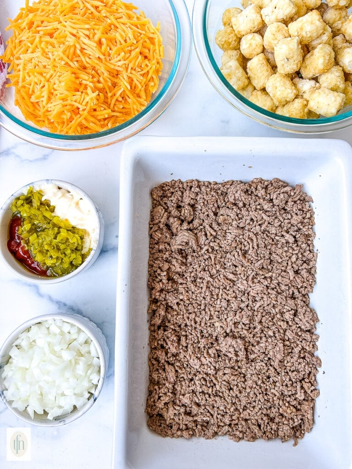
What's the depth to the spot at (281, 89)?
Around 23.1 inches
Range to the tater tot near (307, 27)?
Around 22.5 inches
Looking at this photo, what's the depth of the mayonnaise?
Around 24.7 inches
Range to the green relish near (49, 235)?
Around 24.3 inches
At what distance from the camera does the red ketchup near (21, 248) appear?
Around 24.9 inches
Estimate how far the green relish near (49, 235) lies from the mayonnaise near (72, 209) in the physical scene.
Around 1.3 inches
